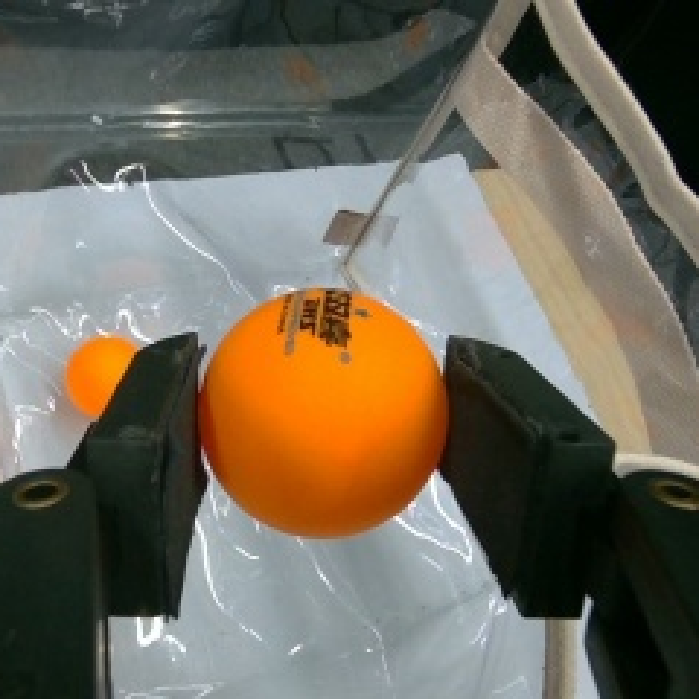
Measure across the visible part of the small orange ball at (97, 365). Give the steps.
Real size ≈ 3.5 cm
Edge pixels: (75, 406), (112, 339)
Size in the image = sqrt((112 - 75)^2 + (406 - 339)^2) = 77 px
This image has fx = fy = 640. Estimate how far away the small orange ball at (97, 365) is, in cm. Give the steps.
Depth = focal length * real size / size in the image = 640 * 3.5 / 77 = 29.1 cm
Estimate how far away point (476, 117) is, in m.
0.241
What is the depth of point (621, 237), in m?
0.210
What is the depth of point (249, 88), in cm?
29.1
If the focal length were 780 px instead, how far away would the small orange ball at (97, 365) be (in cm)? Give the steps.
Depth = focal length * real size / size in the image = 780 * 3.5 / 77 = 35.5 cm
